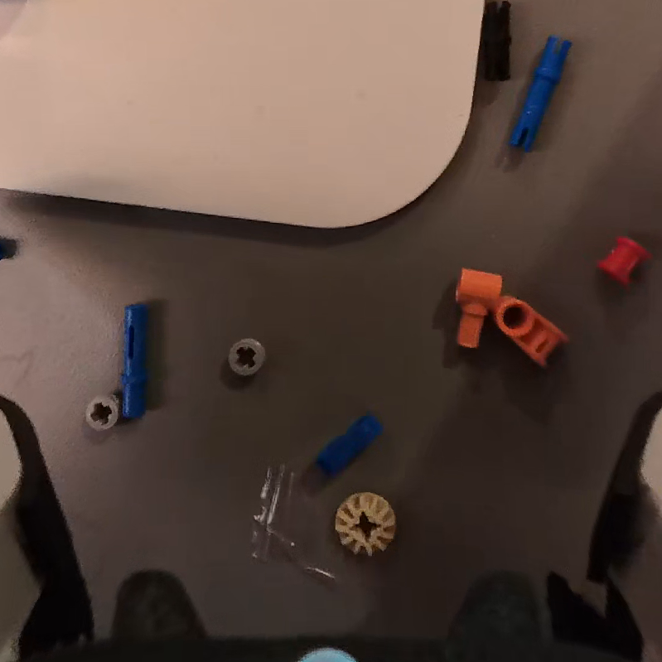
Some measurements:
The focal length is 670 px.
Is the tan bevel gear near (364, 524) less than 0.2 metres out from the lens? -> Yes.
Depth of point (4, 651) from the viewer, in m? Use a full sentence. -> Point (4, 651) appears at a camera distance of 0.074 metres.
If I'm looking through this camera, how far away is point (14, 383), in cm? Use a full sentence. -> The camera sees point (14, 383) at a depth of 15.5 centimetres.
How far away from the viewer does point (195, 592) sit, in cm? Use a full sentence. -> The distance between the lens and point (195, 592) is 15.7 centimetres.
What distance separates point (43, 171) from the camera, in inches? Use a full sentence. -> From where the picture was taken, point (43, 171) is about 5.7 inches away.
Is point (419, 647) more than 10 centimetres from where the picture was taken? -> No.
